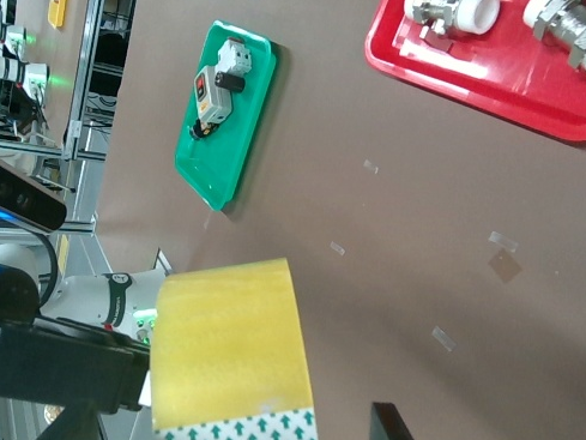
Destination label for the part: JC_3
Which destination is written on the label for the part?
The part's destination is JC_3.
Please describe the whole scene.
A brown work surface is seen from a robot's camera, with two shallow plastic trays and some small parts near the top. A large yellow object is close to the camera at the bottom. Robot equipment and metal framing can be seen along the left side.
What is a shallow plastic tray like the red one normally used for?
Holding or carrying small items
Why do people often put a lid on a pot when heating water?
A lid keeps the heat in, so the water boils sooner.
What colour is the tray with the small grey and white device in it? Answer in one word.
Green
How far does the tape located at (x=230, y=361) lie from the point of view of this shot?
0.180 m.
